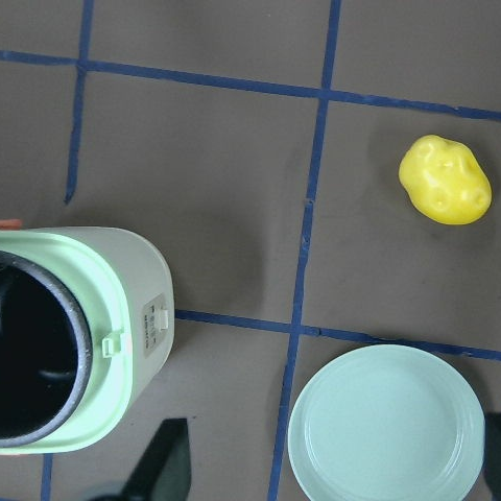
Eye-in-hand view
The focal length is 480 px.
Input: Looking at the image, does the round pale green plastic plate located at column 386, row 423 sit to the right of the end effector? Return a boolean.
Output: true
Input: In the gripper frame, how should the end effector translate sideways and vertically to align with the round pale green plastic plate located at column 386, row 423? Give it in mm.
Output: Shift 80 millimetres right and 154 millimetres down.
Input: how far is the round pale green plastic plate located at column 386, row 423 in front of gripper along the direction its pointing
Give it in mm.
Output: 332 millimetres more.
